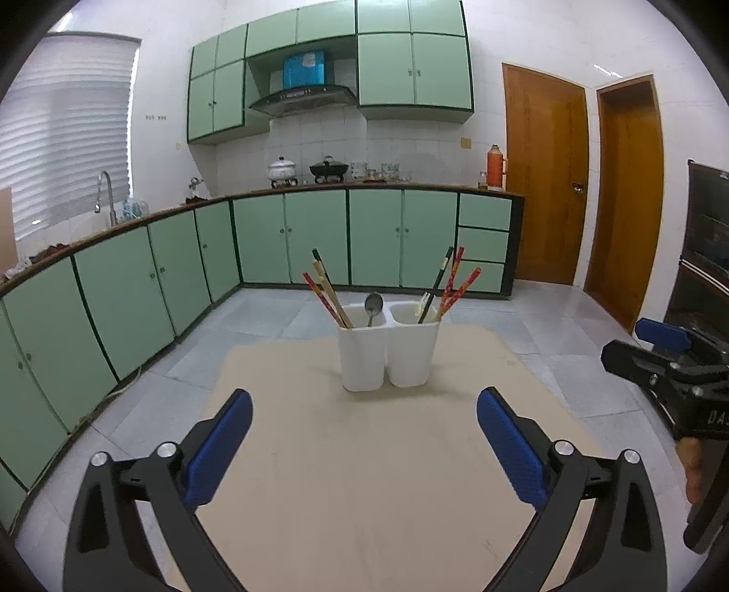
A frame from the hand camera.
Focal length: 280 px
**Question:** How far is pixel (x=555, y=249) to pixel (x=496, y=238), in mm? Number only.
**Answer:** 955

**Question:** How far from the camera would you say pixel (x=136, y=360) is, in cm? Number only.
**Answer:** 109.1

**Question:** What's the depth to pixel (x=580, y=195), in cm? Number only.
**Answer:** 178.2

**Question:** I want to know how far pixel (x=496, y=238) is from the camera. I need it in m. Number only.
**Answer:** 1.675

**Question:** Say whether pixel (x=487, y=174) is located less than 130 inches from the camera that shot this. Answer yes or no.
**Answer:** yes

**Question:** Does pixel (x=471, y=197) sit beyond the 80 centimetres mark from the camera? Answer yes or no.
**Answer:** yes

